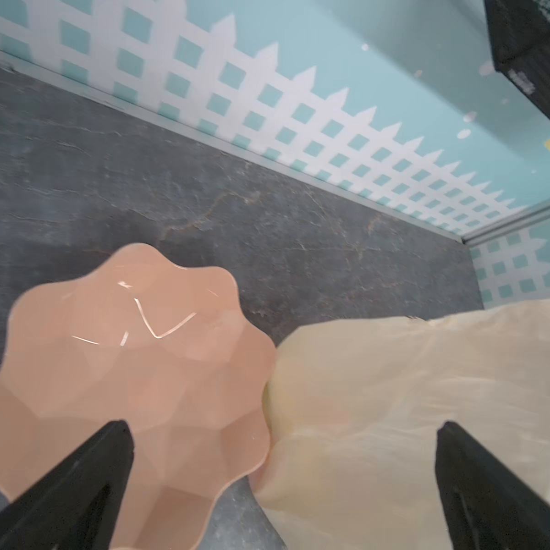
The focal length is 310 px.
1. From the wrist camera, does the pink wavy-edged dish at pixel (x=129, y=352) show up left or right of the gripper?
It's left for the pink wavy-edged dish at pixel (x=129, y=352).
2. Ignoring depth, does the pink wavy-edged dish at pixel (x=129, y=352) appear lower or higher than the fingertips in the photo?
The pink wavy-edged dish at pixel (x=129, y=352) is higher in the photo.
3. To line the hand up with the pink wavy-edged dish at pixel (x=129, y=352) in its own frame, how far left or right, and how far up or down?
The alignment correction needed for the pink wavy-edged dish at pixel (x=129, y=352) in the gripper frame is 6 in to the left and 5 in down.
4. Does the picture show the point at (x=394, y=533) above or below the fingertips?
The point at (x=394, y=533) appears below the fingertips in the picture.
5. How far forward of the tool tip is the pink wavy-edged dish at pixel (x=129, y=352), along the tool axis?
8 in or so.
